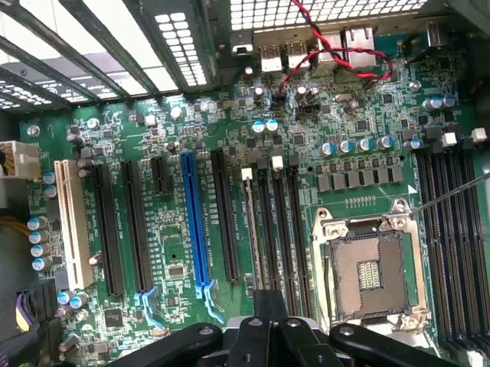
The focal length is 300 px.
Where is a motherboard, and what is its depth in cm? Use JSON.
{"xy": [178, 204], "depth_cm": 21.2}
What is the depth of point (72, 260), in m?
0.195
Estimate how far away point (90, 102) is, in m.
0.208
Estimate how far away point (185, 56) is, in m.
0.155
